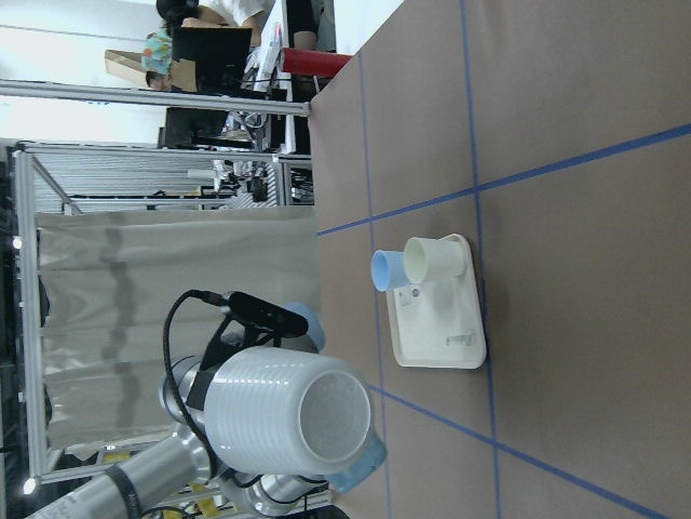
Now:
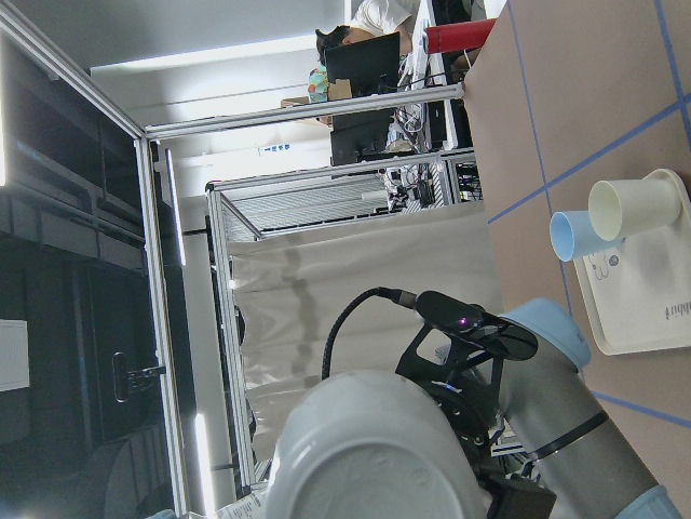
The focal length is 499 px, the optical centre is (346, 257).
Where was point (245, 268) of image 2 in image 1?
[57, 244]
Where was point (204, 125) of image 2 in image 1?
[28, 89]
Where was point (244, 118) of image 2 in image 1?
[82, 91]
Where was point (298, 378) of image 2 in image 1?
[108, 364]
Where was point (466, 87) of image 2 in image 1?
[312, 108]
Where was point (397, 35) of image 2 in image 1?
[249, 31]
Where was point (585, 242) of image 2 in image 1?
[397, 278]
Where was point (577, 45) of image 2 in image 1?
[410, 115]
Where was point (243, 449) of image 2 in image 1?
[36, 437]
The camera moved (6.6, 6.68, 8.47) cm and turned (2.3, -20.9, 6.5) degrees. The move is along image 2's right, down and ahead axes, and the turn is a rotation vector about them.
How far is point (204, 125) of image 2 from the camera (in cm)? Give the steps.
Match in image 1: (28, 89)
Lens distortion: small
With the camera's turn undone = (28, 89) rotated by (-2.3, 20.9, -6.5) degrees = (233, 155)
Shift in y = 155 − 125 = 30 px
Pixels from centre = 155 − 257 = -102 px
Depth = (focal length × move down − pixels from centre × move ahead) ÷ shift = (499 × 6.68 − (-102) × 8.47) ÷ 30 = (3333.32 − (-863.94)) ÷ 30 = 4197.26 ÷ 30 = 139.9 cm
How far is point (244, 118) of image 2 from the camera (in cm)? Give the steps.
Match in image 1: (82, 91)
Lens distortion: small
With the camera's turn undone = (82, 91) rotated by (-2.3, 20.9, -6.5) degrees = (273, 148)
Shift in y = 148 − 118 = 30 px
Pixels from centre = 148 − 257 = -109 px
Depth = (focal length × move down − pixels from centre × move ahead) ÷ shift = (499 × 6.68 − (-109) × 8.47) ÷ 30 = (3333.32 − (-923.23)) ÷ 30 = 4256.55 ÷ 30 = 141.9 cm
